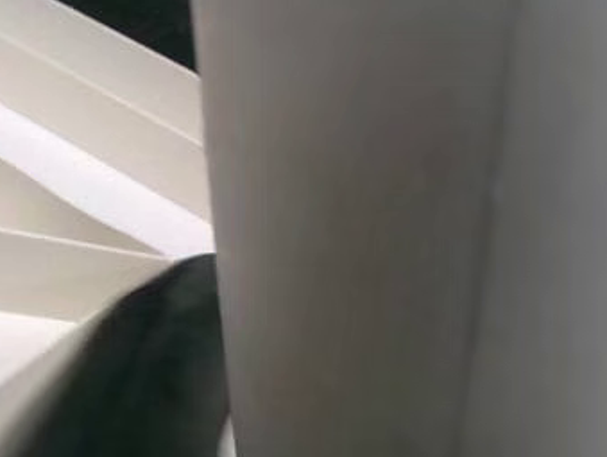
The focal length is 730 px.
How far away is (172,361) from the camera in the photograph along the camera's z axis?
7.1 cm

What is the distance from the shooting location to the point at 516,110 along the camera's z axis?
44 mm

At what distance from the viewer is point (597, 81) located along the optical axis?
4.3cm

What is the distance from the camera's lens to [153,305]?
0.075 metres

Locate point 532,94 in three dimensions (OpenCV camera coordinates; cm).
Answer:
(1.4, -0.8, 4.4)

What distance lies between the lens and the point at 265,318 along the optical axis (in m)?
0.061

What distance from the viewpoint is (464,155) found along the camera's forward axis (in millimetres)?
46

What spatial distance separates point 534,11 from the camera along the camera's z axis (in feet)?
0.136

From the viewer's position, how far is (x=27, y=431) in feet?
0.211

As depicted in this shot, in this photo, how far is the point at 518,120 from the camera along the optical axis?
0.146ft
